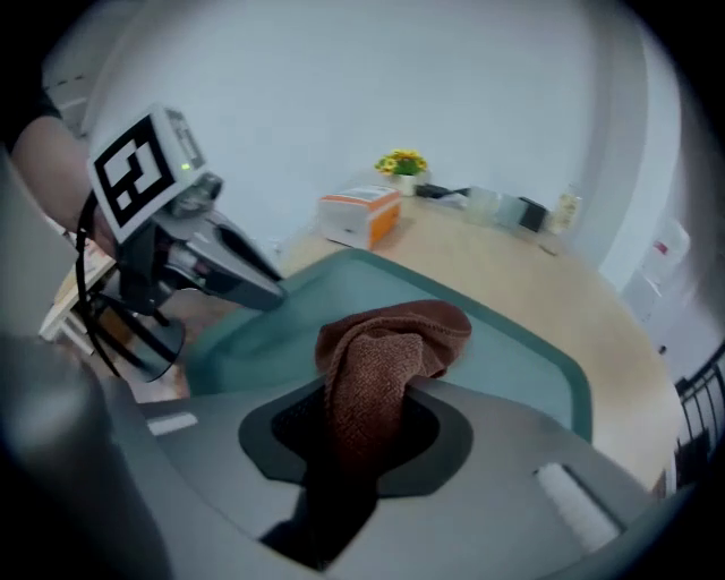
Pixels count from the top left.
<question>What's the camera's distance to the spot at (x=369, y=205)?
A. 31.9 centimeters
B. 45.4 centimeters
C. 64.5 centimeters
D. 22.5 centimeters</question>
<answer>D</answer>
<question>Guess how far the brown cloth @ (x=385, y=351) is from the lens.
A. 8.2 centimeters
B. 11.8 centimeters</question>
<answer>A</answer>
<question>Give me the range from the camera to the tray @ (x=509, y=351).
A. 8.7 centimeters
B. 13.2 centimeters
C. 20.1 centimeters</question>
<answer>B</answer>
